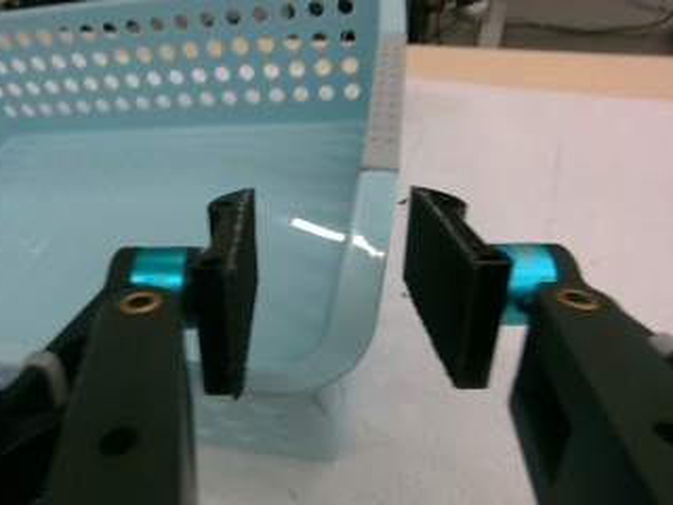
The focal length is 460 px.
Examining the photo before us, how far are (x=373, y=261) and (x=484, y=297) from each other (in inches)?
1.33

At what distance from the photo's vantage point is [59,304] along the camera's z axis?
0.688ft

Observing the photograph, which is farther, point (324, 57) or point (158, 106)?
point (158, 106)

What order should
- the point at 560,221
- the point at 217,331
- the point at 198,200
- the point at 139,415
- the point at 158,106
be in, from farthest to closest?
the point at 158,106
the point at 198,200
the point at 560,221
the point at 217,331
the point at 139,415

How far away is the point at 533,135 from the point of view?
10.10 inches

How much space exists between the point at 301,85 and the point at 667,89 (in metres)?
0.214

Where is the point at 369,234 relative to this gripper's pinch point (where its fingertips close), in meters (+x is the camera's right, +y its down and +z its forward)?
(0.010, -0.011, 0.007)

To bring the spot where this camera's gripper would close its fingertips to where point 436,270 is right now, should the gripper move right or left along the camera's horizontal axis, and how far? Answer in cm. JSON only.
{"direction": "right", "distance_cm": 2.1}

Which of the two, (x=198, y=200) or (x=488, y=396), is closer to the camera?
(x=488, y=396)

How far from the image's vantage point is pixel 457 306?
8.5cm

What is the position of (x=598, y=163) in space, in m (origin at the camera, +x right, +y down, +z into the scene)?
(0.129, -0.045, 0.238)

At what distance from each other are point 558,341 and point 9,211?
300mm

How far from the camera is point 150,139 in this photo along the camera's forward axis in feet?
0.948

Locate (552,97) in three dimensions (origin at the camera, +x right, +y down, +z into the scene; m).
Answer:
(0.124, -0.090, 0.276)

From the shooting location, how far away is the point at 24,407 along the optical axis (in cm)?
5.6

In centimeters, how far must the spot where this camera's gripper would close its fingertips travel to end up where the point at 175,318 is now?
5.2

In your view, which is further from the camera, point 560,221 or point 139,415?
point 560,221

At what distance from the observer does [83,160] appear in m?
0.283

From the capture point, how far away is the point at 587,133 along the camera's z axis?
9.99 inches

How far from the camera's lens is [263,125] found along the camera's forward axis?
0.923 feet

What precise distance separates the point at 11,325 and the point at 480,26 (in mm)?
1788

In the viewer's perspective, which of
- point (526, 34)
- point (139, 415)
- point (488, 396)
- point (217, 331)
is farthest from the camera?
point (526, 34)

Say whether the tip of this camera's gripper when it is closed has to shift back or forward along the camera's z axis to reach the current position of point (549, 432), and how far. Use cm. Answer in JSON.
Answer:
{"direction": "back", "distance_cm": 4.1}

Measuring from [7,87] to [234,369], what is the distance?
31.3 centimetres

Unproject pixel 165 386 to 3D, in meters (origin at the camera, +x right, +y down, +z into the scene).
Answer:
(-0.021, 0.016, 0.053)

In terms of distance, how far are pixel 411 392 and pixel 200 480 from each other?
82mm

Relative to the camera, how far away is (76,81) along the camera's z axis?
27.9 centimetres
